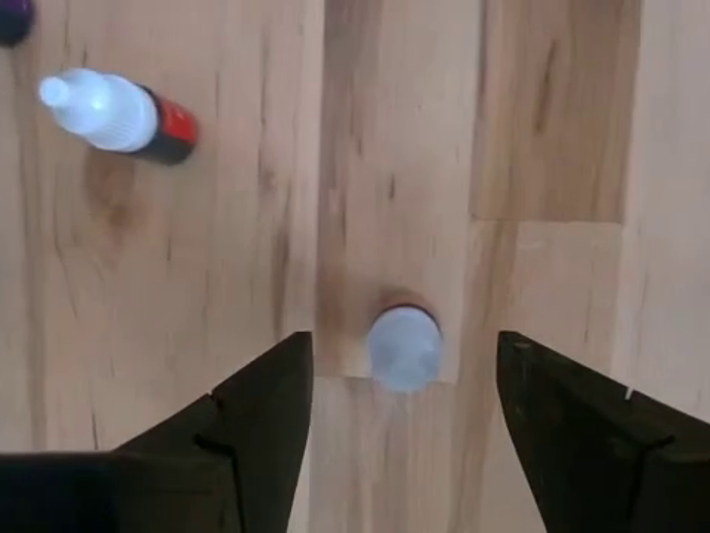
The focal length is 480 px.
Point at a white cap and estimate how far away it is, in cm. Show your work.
Pixel: (404, 339)
Edges: (369, 349), (443, 349)
Apparent span = 443 - 369 = 74 px
Actual span: about 1.7 cm
Distance = focal length * actual span / apparent span = 480 * 1.7 / 74 = 11.0 cm
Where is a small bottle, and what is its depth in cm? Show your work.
Pixel: (105, 108)
Edges: (103, 148), (131, 83)
Apparent span = sqrt((131 - 103)^2 + (148 - 83)^2) = 71 px
Actual span: about 1.7 cm
Distance = focal length * actual span / apparent span = 480 * 1.7 / 71 = 11.5 cm
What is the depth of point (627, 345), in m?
0.138
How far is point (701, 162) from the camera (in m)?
0.132
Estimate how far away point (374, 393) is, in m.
0.145
